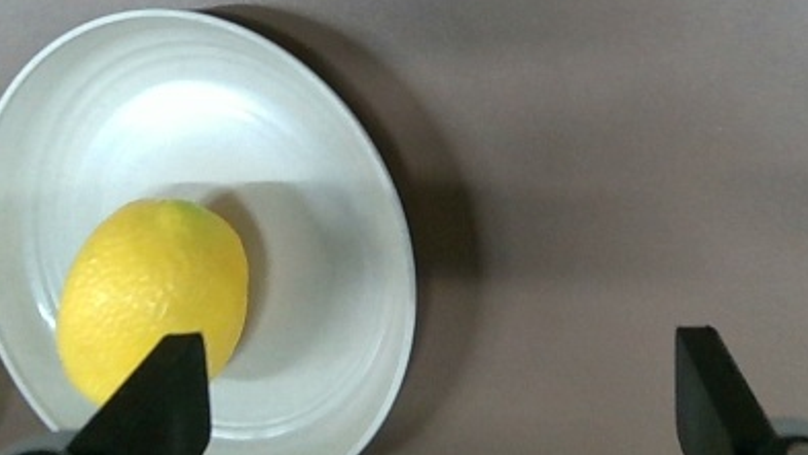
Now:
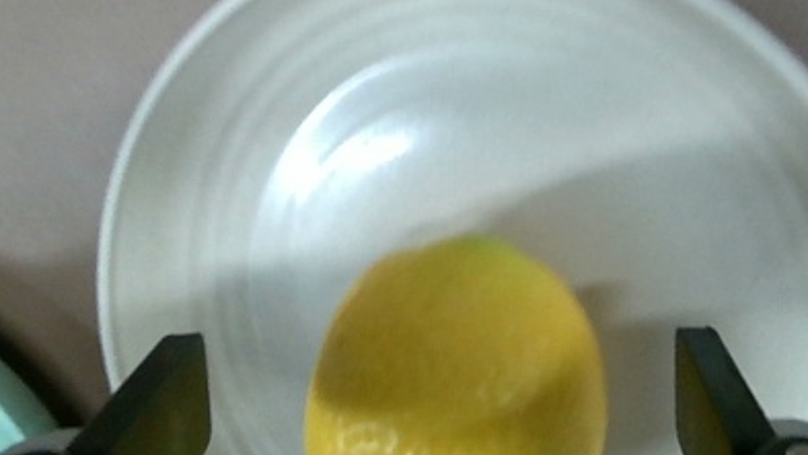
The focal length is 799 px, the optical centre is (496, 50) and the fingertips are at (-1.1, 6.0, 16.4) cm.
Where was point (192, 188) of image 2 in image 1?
[50, 123]
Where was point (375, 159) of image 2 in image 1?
[164, 135]
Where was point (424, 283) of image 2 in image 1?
[141, 224]
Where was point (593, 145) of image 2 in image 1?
[284, 166]
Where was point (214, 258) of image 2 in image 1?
[55, 170]
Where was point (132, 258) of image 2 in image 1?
[0, 158]
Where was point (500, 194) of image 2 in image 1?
[230, 179]
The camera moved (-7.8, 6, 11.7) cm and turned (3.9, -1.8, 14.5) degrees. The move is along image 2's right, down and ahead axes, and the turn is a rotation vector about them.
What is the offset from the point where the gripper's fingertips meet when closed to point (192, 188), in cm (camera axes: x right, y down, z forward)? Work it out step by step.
Same point in image 1: (50, 123)
Lens distortion: small
Corrected for the turn = (50, 123) rotated by (-3.9, 1.8, -14.5) degrees = (115, 282)
Parallax in y = 282 − 188 = 94 px
Pixels from centre = 282 − 50 = 232 px
Depth = (focal length × move down − pixels from centre × move ahead) ÷ parallax = (799 × 6 − 232 × 11.7) ÷ 94 = (4794 − 2714.4) ÷ 94 = 2079.6 ÷ 94 = 22.1 cm
Right of the camera = (x − centre x) × depth ÷ focal length = (192 − 496) × 22.1 ÷ 799 = -8.4 cm
Down from the camera = (y − centre y) × depth ÷ focal length = (188 − 50) × 22.1 ÷ 799 = 3.8 cm
From the fingertips = (right, down, depth) − fingertips = (-8.4, 3.8, 22.1) − (-1.1, 6.0, 16.4) = (-7.3, -2.2, 5.7) cm
Would closing now pinch that exact spot? no
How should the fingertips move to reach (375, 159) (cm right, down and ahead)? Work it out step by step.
Same point in image 1: (164, 135)
Lens distortion: small
Corrected for the turn = (164, 135) rotated by (-3.9, 1.8, -14.5) degrees = (227, 266)
Parallax in x = 227 − 375 = -148 px
Pixels from centre = 227 − 496 = -269 px
Depth = (focal length × move right − pixels from centre × move ahead) ÷ parallax = (799 × (-7.8) − (-269) × 11.7) ÷ (-148) = (-6232.2 − (-3147.3)) ÷ (-148) = -3084.9 ÷ (-148) = 20.8 cm
Right of the camera = (x − centre x) × depth ÷ focal length = (375 − 496) × 20.8 ÷ 799 = -3.1 cm
Down from the camera = (y − centre y) × depth ÷ focal length = (159 − 50) × 20.8 ÷ 799 = 2.8 cm
From the fingertips = (right, down, depth) − fingertips = (-3.1, 2.8, 20.8) − (-1.1, 6.0, 16.4) = (-2.0, -3.2, 4.4) cm
Would closing now pinch that exact spot? no
